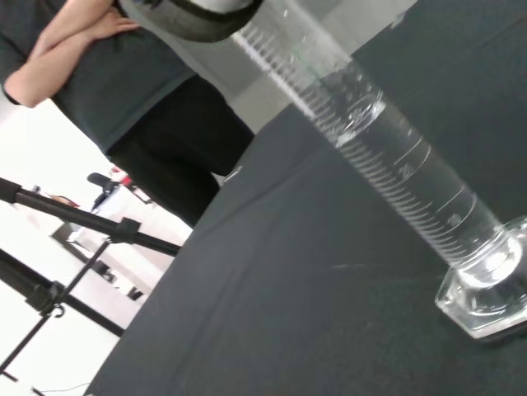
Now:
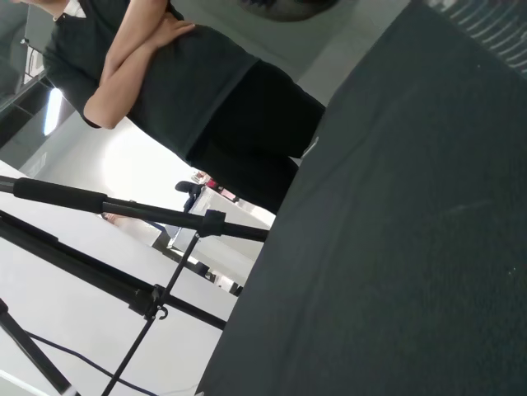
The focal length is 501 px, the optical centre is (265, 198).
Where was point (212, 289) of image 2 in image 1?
[112, 294]
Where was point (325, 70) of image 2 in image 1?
[260, 96]
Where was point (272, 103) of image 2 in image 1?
[205, 120]
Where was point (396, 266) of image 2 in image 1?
[284, 306]
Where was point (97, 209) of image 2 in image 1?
[9, 198]
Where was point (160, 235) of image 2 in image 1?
[61, 226]
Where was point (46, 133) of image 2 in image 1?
out of view
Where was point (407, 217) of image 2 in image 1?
[301, 264]
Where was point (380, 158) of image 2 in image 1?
[290, 204]
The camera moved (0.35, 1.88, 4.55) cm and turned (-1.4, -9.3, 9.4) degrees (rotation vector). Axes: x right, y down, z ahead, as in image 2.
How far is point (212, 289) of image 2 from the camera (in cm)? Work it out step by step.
In image 1: (112, 294)
Lens distortion: small
Corrected for the turn = (112, 294) rotated by (1.4, 9.3, -9.4) degrees = (213, 295)
Shift in y = 295 - 289 = 6 px, too small to triangulate
Depth by eye ≈ 255.6 cm
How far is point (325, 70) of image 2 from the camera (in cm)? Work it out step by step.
In image 1: (260, 96)
Lens distortion: small
Corrected for the turn = (260, 96) rotated by (1.4, 9.3, -9.4) degrees = (324, 78)
Shift in y = 78 - 70 = 8 px, too small to triangulate
Depth by eye ≈ 200.4 cm
